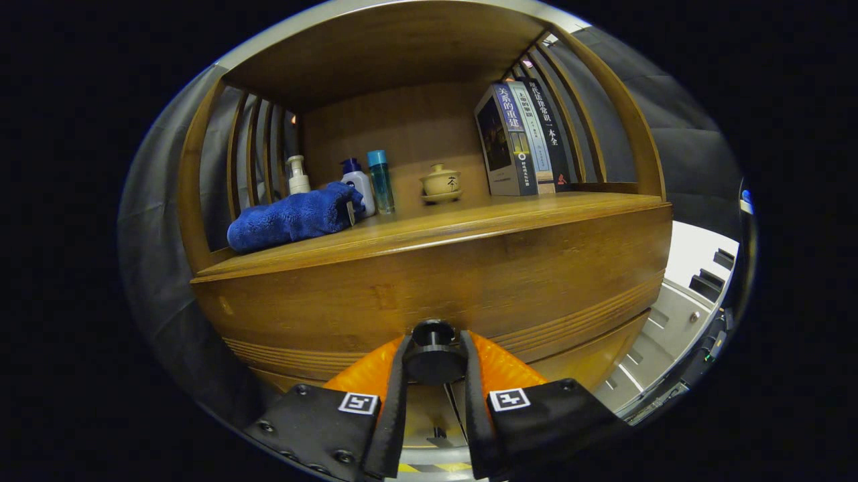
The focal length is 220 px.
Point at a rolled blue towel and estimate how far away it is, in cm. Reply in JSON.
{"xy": [295, 218], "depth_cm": 20.7}
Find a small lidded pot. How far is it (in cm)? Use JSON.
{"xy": [441, 181], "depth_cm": 39.5}
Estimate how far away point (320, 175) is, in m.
0.468
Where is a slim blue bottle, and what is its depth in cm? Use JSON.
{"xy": [380, 180], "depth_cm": 40.3}
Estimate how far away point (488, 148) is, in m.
0.397
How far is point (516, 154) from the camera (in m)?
0.296
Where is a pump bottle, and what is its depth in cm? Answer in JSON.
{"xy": [297, 175], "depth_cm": 38.4}
